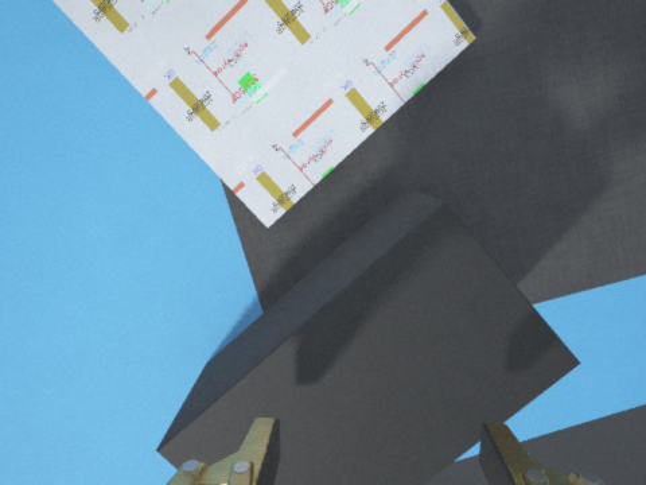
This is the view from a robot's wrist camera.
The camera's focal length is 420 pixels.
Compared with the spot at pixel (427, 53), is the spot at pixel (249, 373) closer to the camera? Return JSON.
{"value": true}
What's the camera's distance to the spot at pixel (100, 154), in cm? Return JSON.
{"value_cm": 23.1}
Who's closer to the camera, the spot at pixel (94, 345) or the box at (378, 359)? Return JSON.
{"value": "box at (378, 359)"}
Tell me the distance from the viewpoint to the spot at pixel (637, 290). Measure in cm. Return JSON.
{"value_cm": 24.5}
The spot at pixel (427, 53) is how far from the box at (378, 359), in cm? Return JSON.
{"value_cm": 15.0}
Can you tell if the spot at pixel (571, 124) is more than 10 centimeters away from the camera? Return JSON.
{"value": true}
